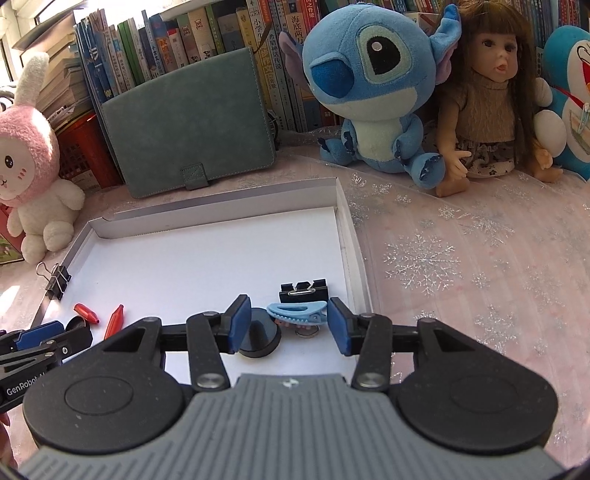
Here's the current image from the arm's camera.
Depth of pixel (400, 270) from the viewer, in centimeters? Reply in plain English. The depth of pixel (400, 270) is 20.1 centimeters.
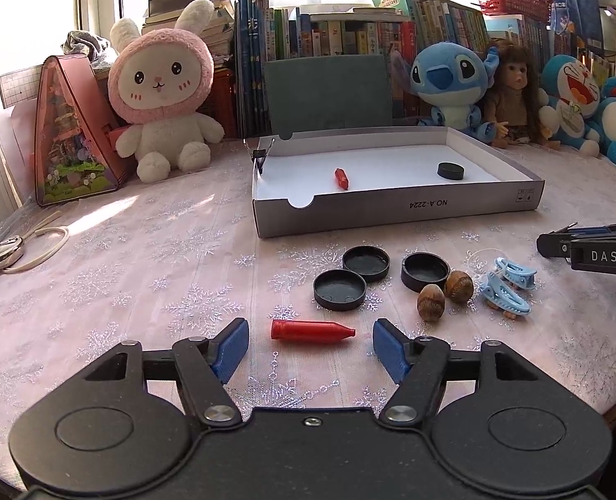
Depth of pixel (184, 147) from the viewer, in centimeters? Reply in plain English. The depth of pixel (184, 147) is 41.1 centimeters.
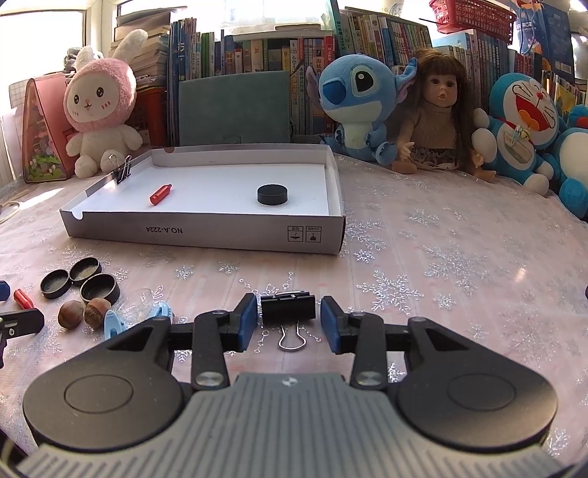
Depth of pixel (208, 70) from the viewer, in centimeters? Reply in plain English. The depth of pixel (208, 70) is 49.3 centimeters.
